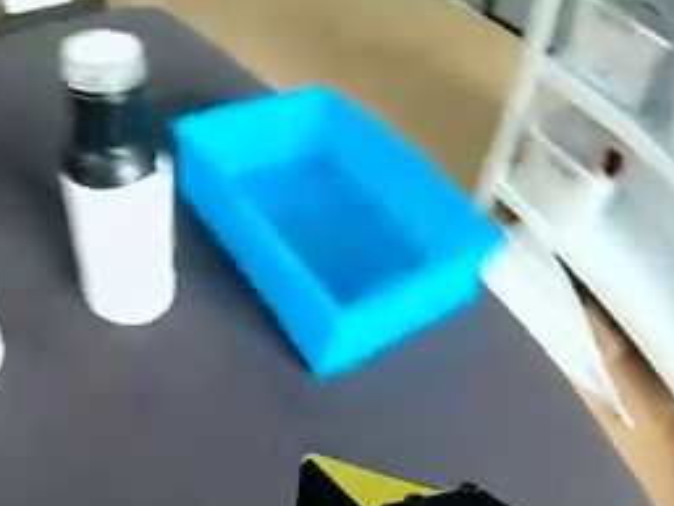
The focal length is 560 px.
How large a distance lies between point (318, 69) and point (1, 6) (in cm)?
154.9

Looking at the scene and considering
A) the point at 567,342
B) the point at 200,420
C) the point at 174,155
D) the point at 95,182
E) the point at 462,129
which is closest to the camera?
the point at 95,182

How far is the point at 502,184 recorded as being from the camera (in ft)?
5.689

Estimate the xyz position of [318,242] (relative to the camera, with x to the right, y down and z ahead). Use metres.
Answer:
(-0.015, -0.009, 0.465)

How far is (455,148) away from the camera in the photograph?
2.170 metres

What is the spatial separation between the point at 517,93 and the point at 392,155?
4.119 ft

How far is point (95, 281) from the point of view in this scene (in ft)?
1.127

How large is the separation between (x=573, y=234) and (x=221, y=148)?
55.86 inches

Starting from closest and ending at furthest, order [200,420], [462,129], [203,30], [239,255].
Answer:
[200,420]
[239,255]
[462,129]
[203,30]

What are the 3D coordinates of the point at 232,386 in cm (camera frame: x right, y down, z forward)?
(-6.7, 8.9, 35.7)

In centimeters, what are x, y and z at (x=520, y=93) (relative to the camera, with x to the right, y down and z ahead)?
(57.6, -45.4, 154.7)

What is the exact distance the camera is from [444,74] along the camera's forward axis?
2.636 metres

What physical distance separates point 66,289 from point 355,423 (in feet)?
0.763

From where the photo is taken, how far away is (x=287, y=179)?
514 millimetres

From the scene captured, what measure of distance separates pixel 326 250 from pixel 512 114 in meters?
1.335

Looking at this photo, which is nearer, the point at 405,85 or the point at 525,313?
the point at 525,313

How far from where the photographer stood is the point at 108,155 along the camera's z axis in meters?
0.280

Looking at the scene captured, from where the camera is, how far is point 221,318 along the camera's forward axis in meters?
0.394

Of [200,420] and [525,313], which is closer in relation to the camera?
[200,420]

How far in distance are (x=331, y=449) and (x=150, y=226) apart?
182 millimetres

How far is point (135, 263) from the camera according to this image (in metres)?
0.332

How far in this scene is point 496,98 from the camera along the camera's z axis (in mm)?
2575

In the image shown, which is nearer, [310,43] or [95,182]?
[95,182]
